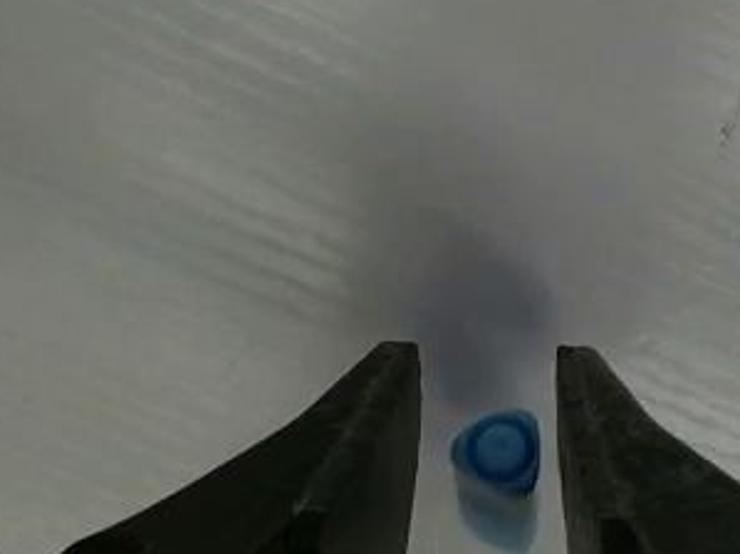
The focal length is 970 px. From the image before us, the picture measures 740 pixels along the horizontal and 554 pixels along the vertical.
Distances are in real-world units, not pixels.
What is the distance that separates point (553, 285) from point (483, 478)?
3.6 centimetres

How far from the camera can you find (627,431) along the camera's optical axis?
0.333 feet

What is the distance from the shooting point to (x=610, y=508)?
0.268 feet

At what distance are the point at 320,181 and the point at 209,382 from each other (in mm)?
40

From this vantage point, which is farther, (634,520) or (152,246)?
(152,246)

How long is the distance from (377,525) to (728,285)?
75 millimetres

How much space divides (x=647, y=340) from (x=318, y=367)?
54 millimetres

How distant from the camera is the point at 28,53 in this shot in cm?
15.1

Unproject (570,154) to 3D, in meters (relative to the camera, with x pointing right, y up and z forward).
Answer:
(0.031, 0.019, 0.146)

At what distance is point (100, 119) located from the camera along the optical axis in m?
0.15

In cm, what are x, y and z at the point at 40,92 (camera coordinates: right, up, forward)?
(-4.8, 2.8, 15.3)

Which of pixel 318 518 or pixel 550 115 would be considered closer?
pixel 318 518

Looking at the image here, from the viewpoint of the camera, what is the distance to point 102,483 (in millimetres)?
176

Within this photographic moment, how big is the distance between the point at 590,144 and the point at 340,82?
0.127 ft

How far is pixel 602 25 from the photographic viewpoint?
138 millimetres

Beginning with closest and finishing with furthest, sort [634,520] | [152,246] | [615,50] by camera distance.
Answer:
[634,520]
[615,50]
[152,246]

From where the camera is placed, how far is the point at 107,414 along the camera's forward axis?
171 mm

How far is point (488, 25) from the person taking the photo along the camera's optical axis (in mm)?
141

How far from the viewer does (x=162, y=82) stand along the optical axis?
150 mm

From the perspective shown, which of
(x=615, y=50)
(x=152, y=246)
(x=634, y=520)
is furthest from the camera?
(x=152, y=246)

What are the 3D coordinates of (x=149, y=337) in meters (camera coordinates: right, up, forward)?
(-0.035, -0.010, 0.165)

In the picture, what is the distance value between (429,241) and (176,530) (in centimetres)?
8.0

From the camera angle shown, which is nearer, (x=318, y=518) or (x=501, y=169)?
(x=318, y=518)
